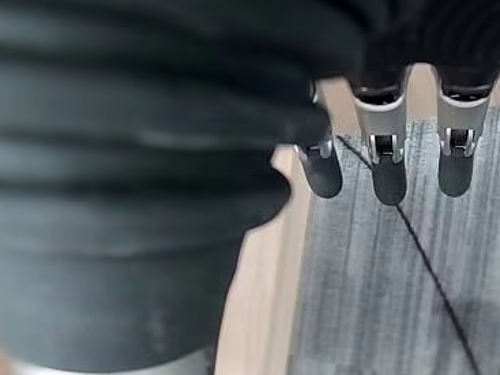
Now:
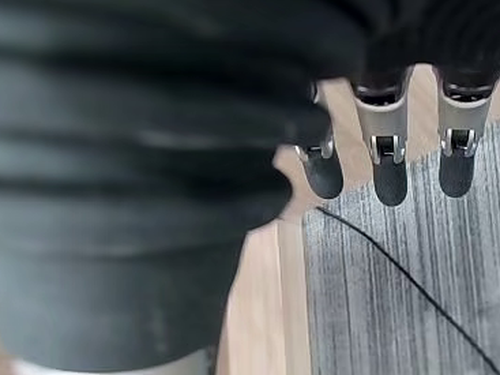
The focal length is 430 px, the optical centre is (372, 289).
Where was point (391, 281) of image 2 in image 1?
[398, 234]
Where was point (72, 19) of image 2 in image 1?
on the gripper
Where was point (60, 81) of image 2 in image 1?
on the gripper
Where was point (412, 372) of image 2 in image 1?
[400, 329]
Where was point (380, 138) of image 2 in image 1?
on the gripper
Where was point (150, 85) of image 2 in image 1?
on the gripper
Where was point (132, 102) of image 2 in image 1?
on the gripper
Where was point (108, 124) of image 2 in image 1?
on the gripper
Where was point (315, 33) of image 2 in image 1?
on the gripper
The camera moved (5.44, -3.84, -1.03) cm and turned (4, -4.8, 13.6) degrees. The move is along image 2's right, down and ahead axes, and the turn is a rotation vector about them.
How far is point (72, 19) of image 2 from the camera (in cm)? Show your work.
In image 1: it moves with the camera, so can't triangulate
Depth by eye ≈ 3.9 cm
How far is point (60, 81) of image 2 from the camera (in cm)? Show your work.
In image 1: it moves with the camera, so can't triangulate
Depth by eye ≈ 4.1 cm
